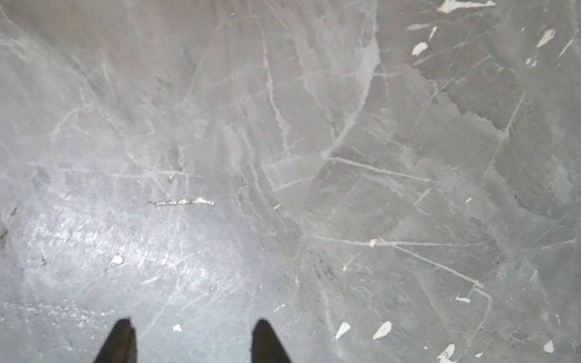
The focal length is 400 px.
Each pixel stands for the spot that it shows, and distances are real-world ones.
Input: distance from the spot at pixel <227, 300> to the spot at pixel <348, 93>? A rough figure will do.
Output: I'd say 0.10 metres.
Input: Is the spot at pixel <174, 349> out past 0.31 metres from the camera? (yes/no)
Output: No
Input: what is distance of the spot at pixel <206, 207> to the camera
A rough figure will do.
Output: The spot at pixel <206, 207> sits about 0.17 metres away.
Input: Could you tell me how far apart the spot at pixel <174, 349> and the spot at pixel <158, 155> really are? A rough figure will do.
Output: Close to 0.09 metres.
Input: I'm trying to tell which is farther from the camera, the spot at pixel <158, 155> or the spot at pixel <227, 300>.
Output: I'd go with the spot at pixel <227, 300>.
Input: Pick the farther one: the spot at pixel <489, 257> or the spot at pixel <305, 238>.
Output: The spot at pixel <489, 257> is farther.
